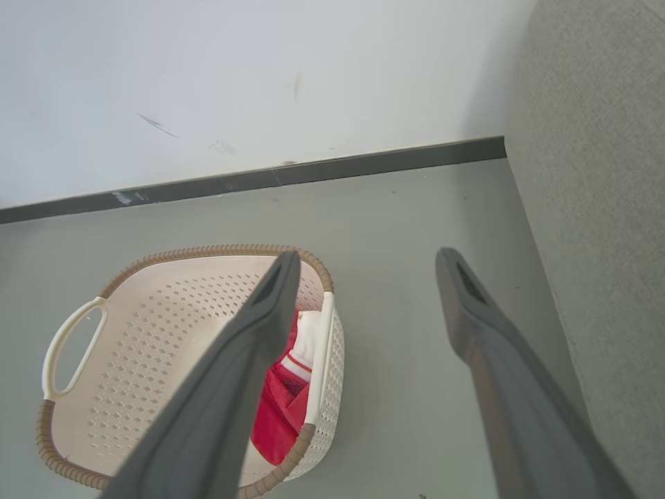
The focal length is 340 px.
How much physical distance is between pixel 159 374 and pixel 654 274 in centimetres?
51.6

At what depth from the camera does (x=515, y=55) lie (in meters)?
0.410

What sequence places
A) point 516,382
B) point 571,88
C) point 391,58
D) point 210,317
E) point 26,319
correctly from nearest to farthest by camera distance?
point 516,382 < point 571,88 < point 391,58 < point 210,317 < point 26,319

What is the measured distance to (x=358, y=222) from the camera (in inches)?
22.08

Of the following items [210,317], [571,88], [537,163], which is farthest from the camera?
[210,317]

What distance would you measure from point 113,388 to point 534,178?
1.657 feet

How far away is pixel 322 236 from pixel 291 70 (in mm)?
246

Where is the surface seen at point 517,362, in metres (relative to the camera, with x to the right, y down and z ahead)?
(0.037, 0.022, 0.066)

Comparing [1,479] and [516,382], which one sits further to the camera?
[1,479]

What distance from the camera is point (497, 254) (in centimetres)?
46.6

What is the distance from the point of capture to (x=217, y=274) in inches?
16.94

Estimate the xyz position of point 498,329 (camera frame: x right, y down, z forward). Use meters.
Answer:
(0.037, 0.018, 0.074)

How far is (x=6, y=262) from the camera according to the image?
761 mm

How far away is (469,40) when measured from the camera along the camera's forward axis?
0.404 m

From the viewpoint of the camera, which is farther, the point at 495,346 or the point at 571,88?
the point at 571,88

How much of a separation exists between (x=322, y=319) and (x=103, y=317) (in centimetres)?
27.6

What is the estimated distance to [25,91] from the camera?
1.748 feet

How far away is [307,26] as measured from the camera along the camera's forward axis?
1.359 ft

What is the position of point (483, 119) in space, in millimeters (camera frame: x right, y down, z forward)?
(225, -193, 496)

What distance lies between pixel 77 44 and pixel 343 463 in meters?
0.629

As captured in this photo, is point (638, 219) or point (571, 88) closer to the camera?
point (638, 219)

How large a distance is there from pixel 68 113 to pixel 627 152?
0.724 m

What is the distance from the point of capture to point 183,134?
0.580 m
